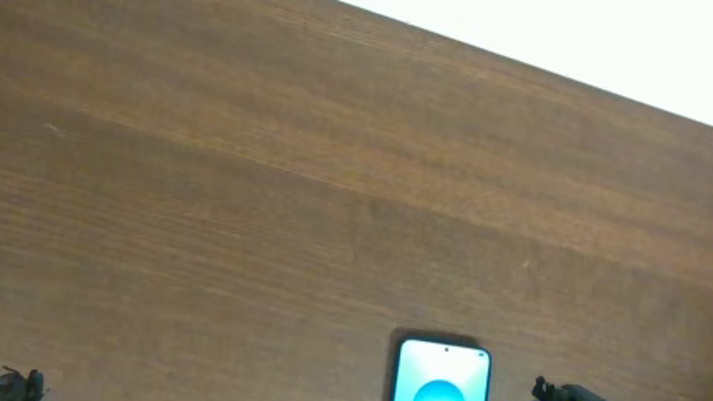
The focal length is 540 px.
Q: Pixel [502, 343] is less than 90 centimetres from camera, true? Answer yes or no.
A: Yes
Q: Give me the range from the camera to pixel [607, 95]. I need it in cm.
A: Approximately 51.1 centimetres.
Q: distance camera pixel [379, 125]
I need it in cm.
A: Close to 44.3 centimetres.
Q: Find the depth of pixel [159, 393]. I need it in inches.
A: Depth: 14.2 inches.
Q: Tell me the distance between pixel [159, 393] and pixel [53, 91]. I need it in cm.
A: Approximately 23.1 centimetres.
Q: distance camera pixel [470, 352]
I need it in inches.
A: Maybe 16.7 inches.
